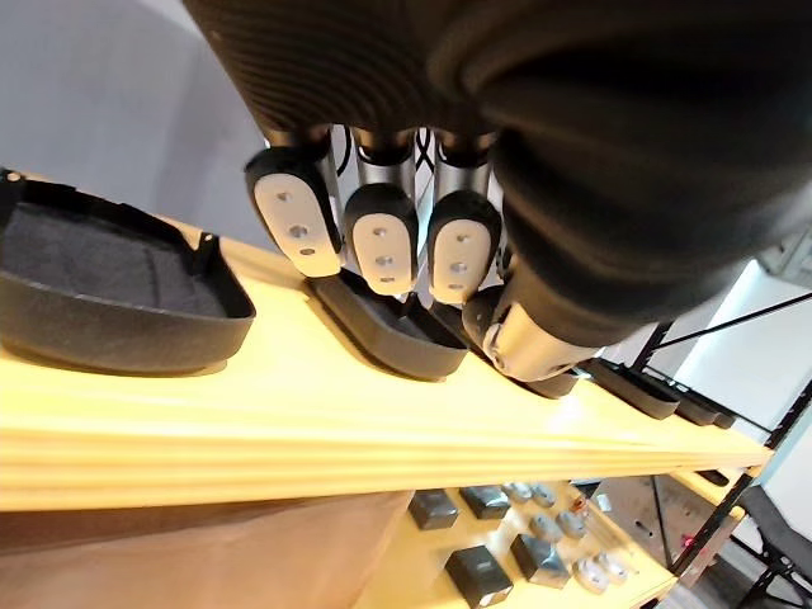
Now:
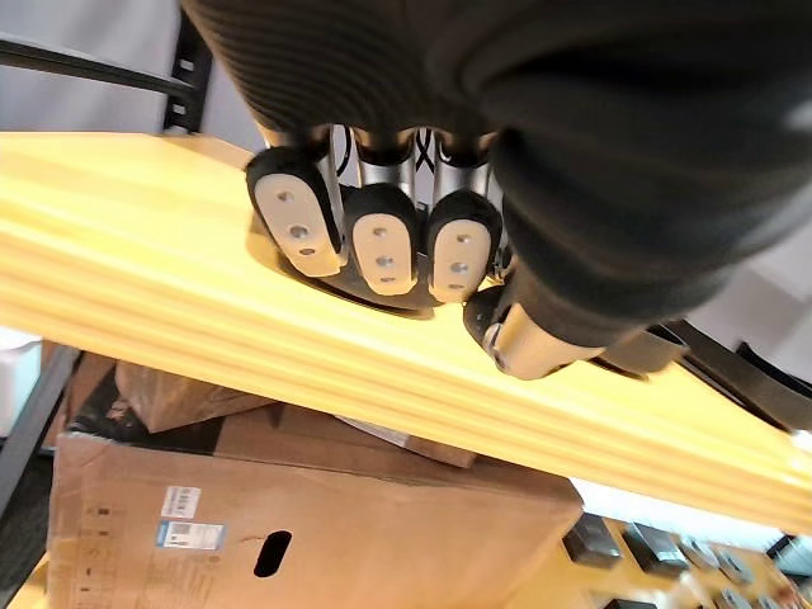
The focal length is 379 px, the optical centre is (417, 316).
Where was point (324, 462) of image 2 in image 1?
[128, 526]
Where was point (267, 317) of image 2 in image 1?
out of view
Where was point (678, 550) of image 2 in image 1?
[501, 492]
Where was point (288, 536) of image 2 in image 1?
out of view
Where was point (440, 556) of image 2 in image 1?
[285, 576]
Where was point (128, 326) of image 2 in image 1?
out of view
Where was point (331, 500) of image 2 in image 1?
[144, 565]
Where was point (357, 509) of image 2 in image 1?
[178, 564]
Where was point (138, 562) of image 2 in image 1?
out of view
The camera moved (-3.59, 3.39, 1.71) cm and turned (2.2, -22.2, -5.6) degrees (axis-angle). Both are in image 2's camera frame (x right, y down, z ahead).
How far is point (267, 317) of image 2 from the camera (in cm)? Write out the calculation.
In image 1: out of view, so can't triangulate
Depth ≈ 17.8 cm
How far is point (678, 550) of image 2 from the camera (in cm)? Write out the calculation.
In image 1: (501, 492)
Lens distortion: small
Without the rotation = (501, 492) rotated by (-2.2, 22.2, 5.6) degrees = (659, 561)
Parallax in x = 659 - 678 = -19 px
Pixels from centre = 659 - 417 = 242 px
Depth = (focal length * move right - pixels from centre * move ahead) / parallax = (379 * (-3.59) - 242 * 1.71) / (-19) = (-1360.61 - 413.82) / (-19) = -1774.43 / (-19) = 93.4 cm
